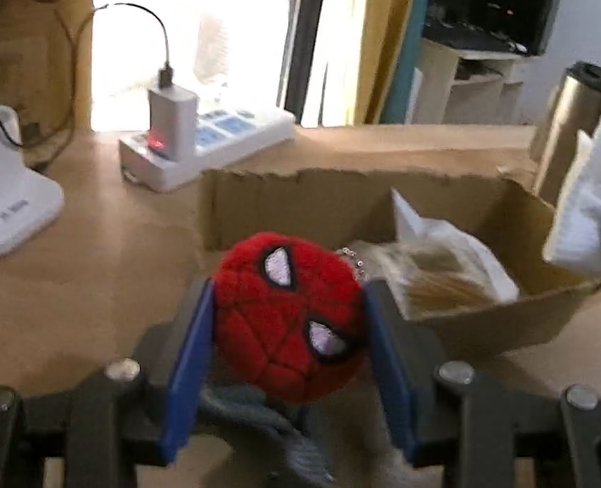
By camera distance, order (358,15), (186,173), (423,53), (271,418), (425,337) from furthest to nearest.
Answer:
1. (423,53)
2. (358,15)
3. (186,173)
4. (271,418)
5. (425,337)

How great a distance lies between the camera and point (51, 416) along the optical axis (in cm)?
7.0

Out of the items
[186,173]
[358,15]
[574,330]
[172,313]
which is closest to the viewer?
[172,313]

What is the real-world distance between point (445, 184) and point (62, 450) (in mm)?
308

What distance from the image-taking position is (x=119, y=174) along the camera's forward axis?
37.0 centimetres

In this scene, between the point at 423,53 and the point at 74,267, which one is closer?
the point at 74,267

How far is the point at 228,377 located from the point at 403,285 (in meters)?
0.10

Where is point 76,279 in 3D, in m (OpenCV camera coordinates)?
(-0.151, 0.028, 0.265)

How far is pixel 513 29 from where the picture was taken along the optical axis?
5.061ft

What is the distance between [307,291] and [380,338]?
0.086 feet

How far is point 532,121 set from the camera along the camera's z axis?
6.403 ft

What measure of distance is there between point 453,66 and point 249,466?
1301 millimetres

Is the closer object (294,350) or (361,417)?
(294,350)

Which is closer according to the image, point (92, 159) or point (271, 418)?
point (271, 418)

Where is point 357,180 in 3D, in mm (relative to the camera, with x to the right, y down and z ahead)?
(40, -44, 298)

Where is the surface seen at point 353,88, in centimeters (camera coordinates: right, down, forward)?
(13.3, -38.3, 101.6)

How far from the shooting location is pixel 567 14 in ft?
5.18

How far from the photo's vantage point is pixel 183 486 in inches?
7.08

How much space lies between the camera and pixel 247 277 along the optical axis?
0.381 ft

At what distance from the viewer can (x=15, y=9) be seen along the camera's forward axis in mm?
266

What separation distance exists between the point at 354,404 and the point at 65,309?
0.19m

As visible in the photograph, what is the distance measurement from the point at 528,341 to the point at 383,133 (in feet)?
1.12

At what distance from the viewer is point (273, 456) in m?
0.20
